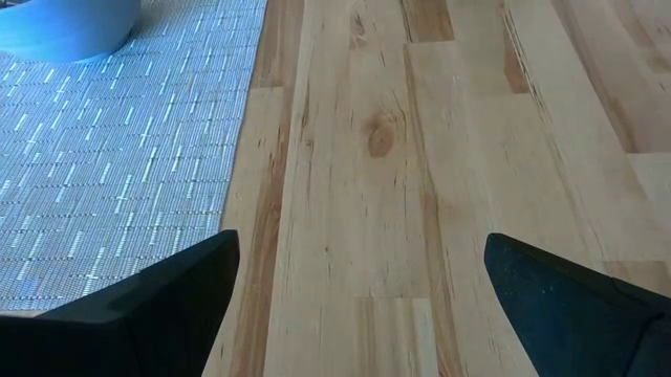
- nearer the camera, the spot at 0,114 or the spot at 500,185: The spot at 500,185
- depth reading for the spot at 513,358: 17.1 cm
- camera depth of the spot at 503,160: 22.9 cm
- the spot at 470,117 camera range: 24.8 cm
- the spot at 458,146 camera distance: 23.7 cm
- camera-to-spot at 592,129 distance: 23.4 cm
